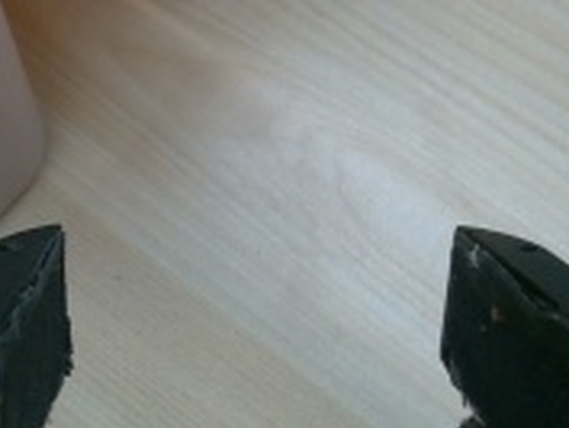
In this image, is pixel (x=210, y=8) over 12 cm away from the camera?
yes
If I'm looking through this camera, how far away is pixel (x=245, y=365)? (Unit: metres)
Estimated at 0.219 m.
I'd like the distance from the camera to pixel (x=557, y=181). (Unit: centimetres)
Maybe 25.4 cm.
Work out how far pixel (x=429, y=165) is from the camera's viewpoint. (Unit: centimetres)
Estimated at 24.9 cm.
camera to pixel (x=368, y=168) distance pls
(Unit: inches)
Estimated at 9.6 in.
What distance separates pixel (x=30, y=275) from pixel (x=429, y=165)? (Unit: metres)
That's roughly 0.186 m.
